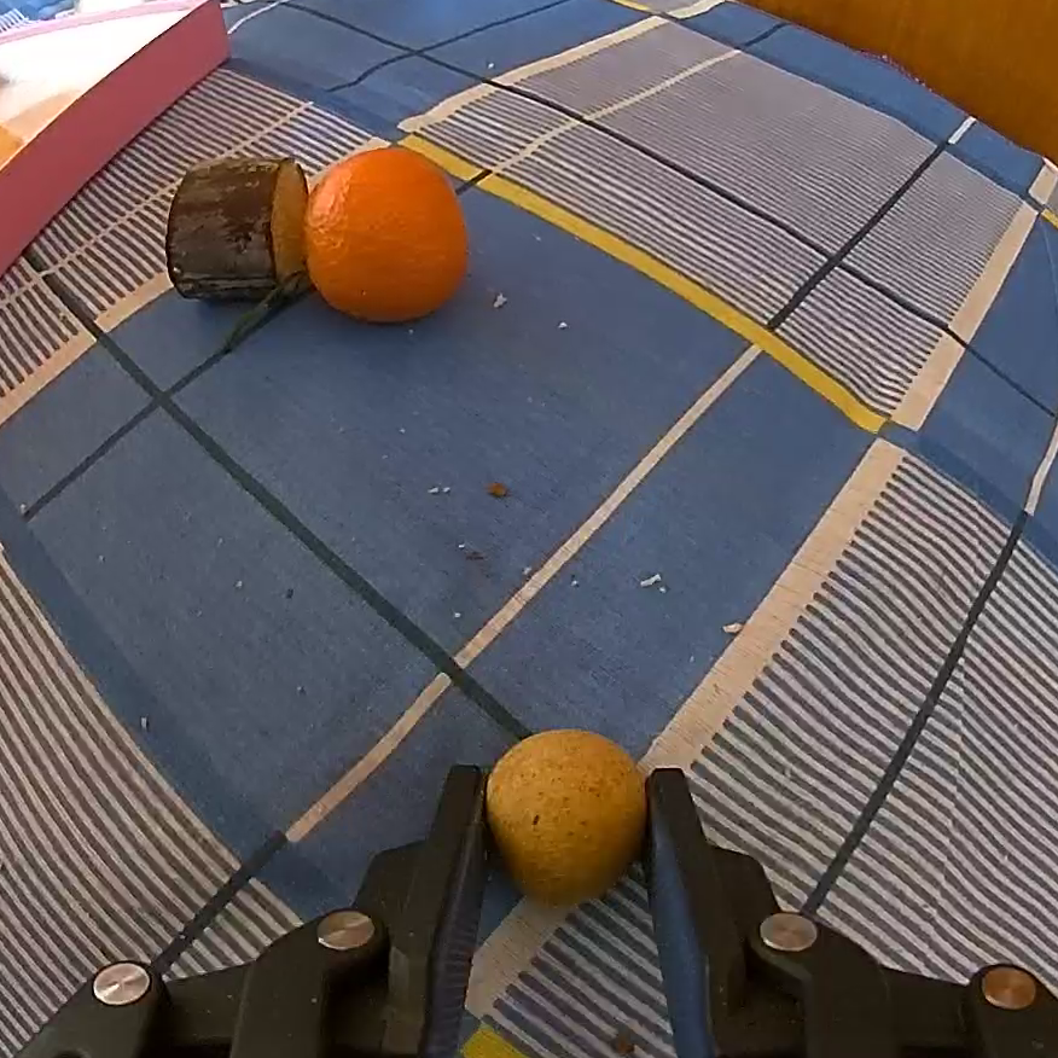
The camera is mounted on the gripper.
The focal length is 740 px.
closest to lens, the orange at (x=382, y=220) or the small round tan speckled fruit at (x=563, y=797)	The small round tan speckled fruit.
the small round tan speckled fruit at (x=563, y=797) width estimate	24 millimeters.
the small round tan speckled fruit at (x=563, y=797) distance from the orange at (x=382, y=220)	120 millimeters.
